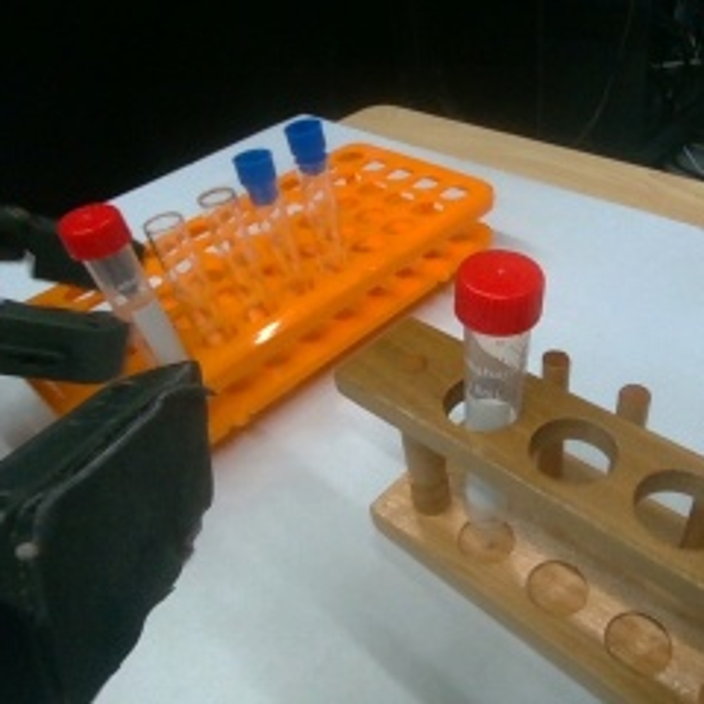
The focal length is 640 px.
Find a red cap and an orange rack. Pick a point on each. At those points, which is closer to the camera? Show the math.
Red cap: at (497, 297), depth ≈ 14.0 cm
Orange rack: at (412, 206), depth ≈ 35.2 cm
Comparison: 14.0 < 35.2
Closer to the camera: red cap
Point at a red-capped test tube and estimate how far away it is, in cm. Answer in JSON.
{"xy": [98, 239], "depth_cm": 21.2}
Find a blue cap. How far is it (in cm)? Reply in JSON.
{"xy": [253, 162], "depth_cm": 25.7}
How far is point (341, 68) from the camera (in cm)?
147.7
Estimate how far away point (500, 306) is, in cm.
14.1
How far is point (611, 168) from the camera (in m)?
0.51
